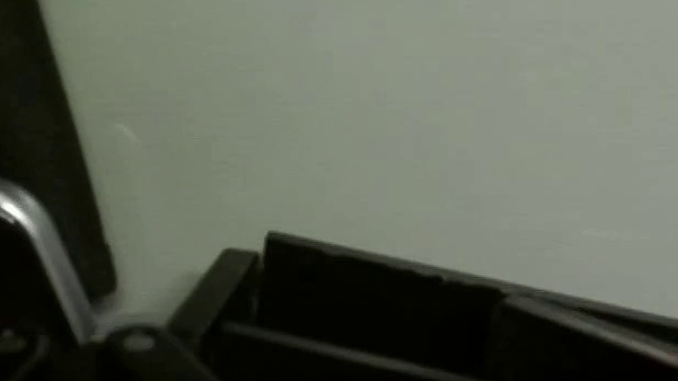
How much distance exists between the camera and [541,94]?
160mm

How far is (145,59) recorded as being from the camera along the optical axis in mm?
160

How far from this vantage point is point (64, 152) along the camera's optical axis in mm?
153

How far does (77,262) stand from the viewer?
0.152m

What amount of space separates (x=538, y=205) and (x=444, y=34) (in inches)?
1.51

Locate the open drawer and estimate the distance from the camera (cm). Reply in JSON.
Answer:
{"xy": [496, 49], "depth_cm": 15.8}

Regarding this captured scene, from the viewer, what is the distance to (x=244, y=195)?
0.166 metres

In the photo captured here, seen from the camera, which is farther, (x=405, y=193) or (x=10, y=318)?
(x=405, y=193)

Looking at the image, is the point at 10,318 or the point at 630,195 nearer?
the point at 10,318

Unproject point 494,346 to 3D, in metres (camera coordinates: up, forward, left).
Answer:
(-0.029, 0.156, -0.028)

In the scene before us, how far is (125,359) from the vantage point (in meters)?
0.117

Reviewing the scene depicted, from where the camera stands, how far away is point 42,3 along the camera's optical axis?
157mm

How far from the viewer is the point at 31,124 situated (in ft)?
0.485

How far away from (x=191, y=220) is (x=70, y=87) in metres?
0.038

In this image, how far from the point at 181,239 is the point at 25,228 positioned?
0.039 metres

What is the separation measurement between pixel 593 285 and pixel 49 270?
0.347 feet

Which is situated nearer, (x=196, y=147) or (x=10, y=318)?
(x=10, y=318)

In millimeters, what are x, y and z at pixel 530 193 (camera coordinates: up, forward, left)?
(0, 165, -37)
